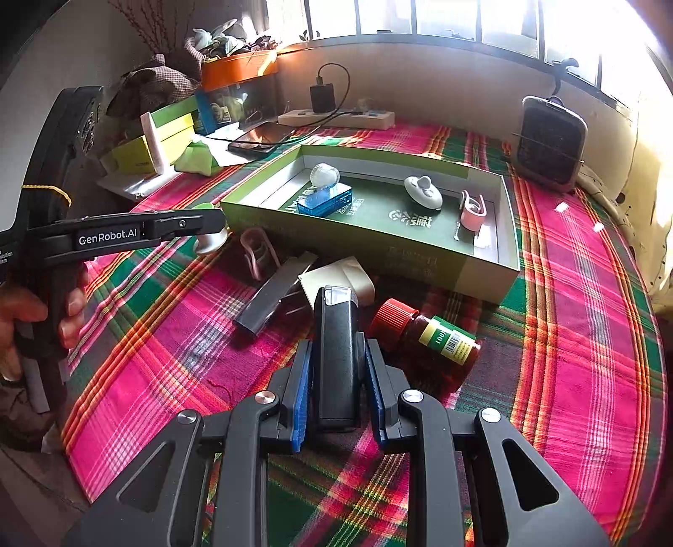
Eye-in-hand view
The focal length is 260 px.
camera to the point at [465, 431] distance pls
about 6.3 cm
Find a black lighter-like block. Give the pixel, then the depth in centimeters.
[337, 354], 10.6 cm
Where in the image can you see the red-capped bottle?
[425, 337]
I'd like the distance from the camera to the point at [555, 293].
about 15.4 cm
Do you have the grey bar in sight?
yes
